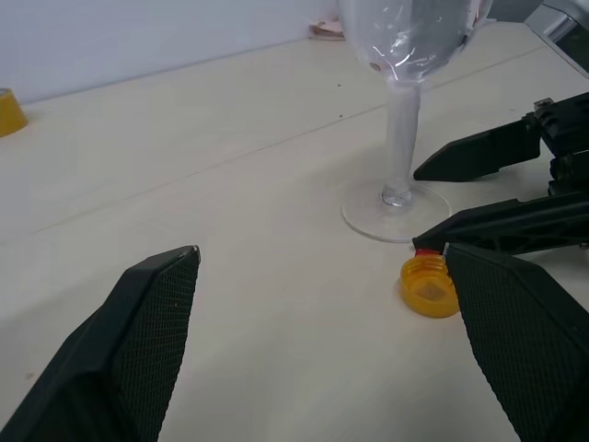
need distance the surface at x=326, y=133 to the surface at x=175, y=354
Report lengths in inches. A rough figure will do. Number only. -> 12
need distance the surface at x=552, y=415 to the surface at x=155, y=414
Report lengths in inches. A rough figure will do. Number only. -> 3
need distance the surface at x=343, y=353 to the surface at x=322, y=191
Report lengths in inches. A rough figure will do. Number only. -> 5
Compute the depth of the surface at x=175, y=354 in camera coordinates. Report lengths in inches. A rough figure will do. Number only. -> 3
